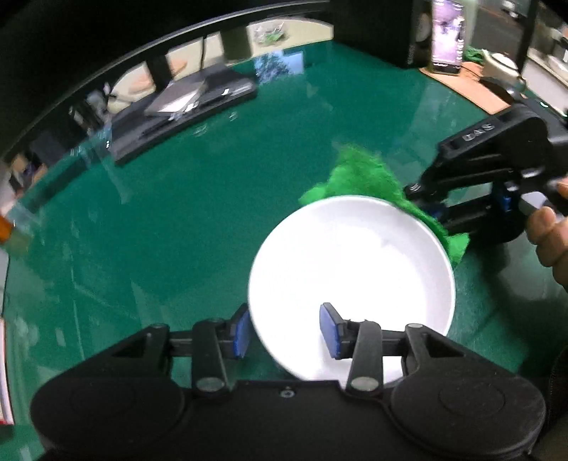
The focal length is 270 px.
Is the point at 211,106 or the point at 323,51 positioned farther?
the point at 323,51

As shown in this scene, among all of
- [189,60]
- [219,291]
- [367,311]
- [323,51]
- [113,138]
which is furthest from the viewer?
[189,60]

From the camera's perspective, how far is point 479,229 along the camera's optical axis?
0.543ft

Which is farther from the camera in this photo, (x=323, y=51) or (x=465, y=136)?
(x=323, y=51)

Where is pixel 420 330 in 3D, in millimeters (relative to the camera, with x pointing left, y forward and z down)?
(-48, 86, 33)

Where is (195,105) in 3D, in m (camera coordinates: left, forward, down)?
(0.135, 0.318, -0.194)

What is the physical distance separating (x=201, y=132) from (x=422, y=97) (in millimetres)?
328

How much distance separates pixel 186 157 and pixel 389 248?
0.246 m

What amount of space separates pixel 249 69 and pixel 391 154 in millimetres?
319

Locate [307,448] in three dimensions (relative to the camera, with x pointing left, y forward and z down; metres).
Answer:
(-0.003, 0.040, 0.040)

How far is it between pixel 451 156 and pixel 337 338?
0.117 m

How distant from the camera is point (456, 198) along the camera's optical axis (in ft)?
0.731

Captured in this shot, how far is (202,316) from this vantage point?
0.187 m

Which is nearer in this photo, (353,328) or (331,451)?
(331,451)

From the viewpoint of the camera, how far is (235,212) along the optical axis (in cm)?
23.3

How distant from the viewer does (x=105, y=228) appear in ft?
0.793

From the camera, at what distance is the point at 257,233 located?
0.220 meters

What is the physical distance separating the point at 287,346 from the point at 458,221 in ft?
0.486

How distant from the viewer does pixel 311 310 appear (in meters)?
0.154

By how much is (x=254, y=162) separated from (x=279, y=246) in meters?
0.148

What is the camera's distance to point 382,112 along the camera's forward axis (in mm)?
299

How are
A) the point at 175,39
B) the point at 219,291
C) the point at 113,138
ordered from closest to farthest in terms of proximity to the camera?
the point at 219,291 < the point at 175,39 < the point at 113,138

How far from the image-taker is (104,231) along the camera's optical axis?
24.0cm
